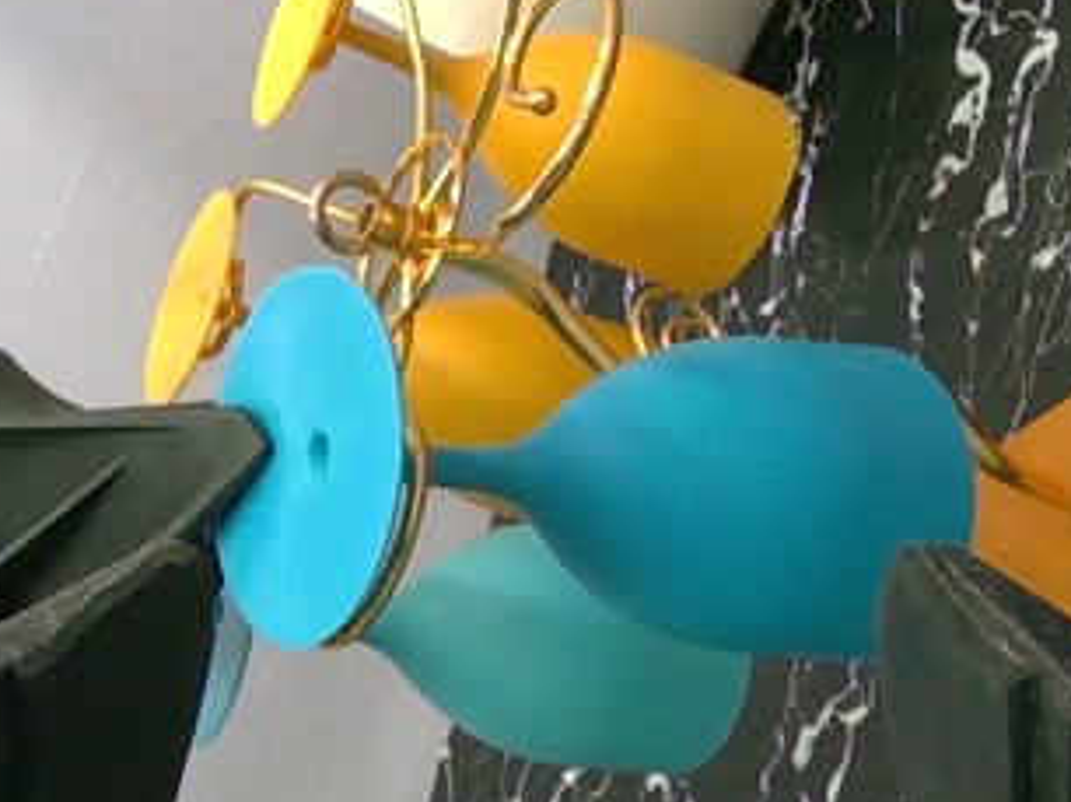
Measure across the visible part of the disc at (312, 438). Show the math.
True size ≈ 7.4 cm
Endpoints: (308, 646), (317, 268)
Size in pixels = √((317 - 308)² + (646 - 268)²) = 378 px
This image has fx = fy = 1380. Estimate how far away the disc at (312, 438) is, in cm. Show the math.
Depth = focal length × true size / size in pixels = 1380 × 7.4 / 378 = 27.0 cm
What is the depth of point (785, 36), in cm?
82.6
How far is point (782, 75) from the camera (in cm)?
81.9
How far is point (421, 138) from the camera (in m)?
0.375
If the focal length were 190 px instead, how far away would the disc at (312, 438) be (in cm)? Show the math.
Depth = focal length × true size / size in pixels = 190 × 7.4 / 378 = 3.7 cm
